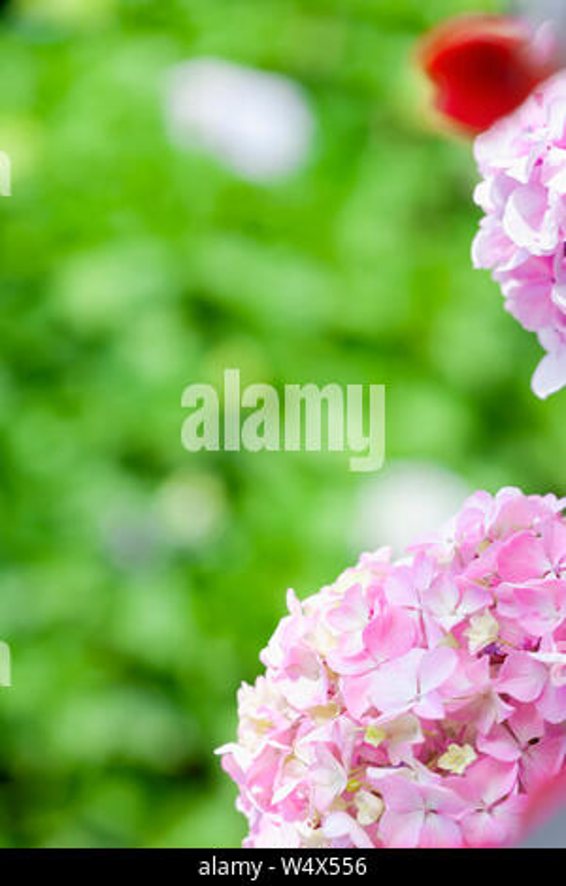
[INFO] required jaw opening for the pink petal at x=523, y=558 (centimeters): 1.7
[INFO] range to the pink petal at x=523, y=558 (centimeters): 71.2
